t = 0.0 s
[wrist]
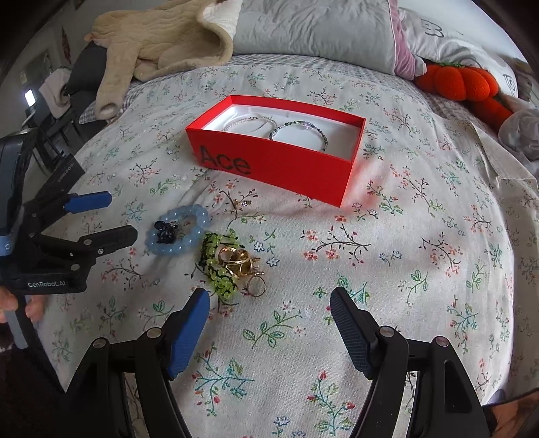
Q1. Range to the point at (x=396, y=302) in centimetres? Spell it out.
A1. fourteen centimetres

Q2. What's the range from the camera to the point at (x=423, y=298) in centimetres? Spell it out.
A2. fourteen centimetres

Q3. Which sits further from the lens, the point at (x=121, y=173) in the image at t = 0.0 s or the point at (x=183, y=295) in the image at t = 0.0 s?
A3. the point at (x=121, y=173) in the image at t = 0.0 s

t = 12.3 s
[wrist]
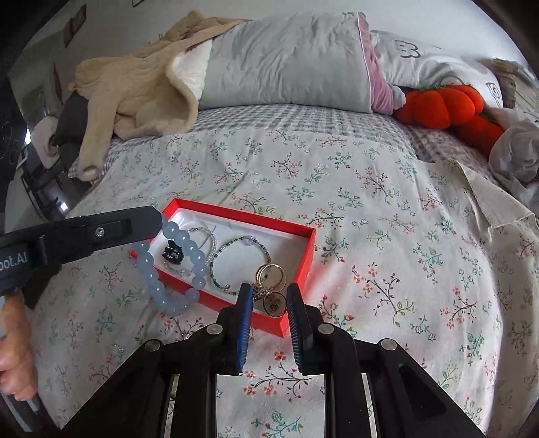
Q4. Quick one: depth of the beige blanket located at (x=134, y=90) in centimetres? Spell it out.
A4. sixty-two centimetres

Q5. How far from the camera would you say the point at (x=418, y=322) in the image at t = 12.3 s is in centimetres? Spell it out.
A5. sixteen centimetres

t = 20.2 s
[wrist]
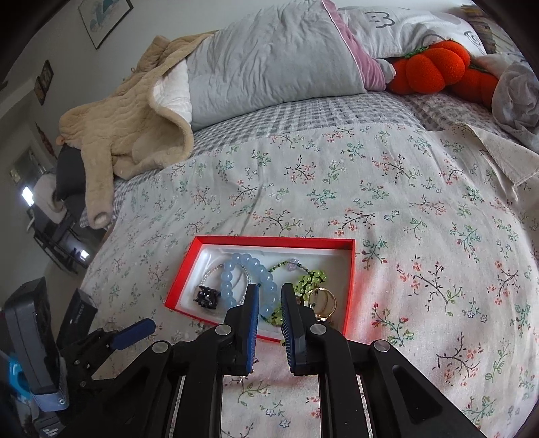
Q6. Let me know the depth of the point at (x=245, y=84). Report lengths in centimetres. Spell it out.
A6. fifty-one centimetres

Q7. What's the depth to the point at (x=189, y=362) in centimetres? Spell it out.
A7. six centimetres

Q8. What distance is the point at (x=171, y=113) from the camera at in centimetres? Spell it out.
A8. forty-five centimetres

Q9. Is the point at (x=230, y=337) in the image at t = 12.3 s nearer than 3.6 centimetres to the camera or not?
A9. no

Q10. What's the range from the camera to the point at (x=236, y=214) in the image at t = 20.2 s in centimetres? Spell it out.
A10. thirty-four centimetres

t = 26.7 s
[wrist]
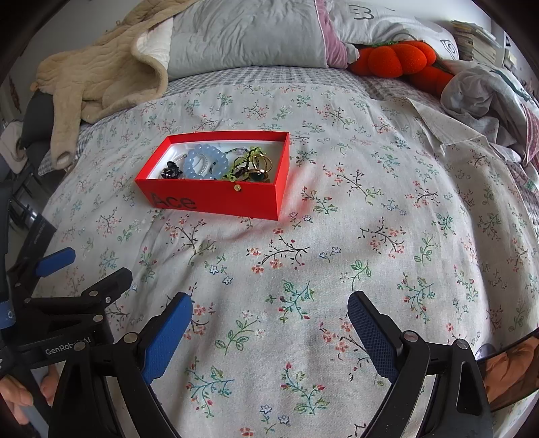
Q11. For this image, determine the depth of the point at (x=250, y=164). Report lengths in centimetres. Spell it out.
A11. twenty-one centimetres

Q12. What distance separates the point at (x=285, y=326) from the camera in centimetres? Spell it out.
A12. seventeen centimetres

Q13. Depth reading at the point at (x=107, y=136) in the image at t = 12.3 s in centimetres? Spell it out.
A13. sixty-two centimetres

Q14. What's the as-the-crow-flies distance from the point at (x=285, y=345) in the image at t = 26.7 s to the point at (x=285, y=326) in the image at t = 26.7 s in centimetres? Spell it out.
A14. two centimetres

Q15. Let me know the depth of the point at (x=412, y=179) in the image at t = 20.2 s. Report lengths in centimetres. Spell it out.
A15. twenty-five centimetres

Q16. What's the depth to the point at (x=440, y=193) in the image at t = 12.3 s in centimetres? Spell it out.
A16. twenty-eight centimetres

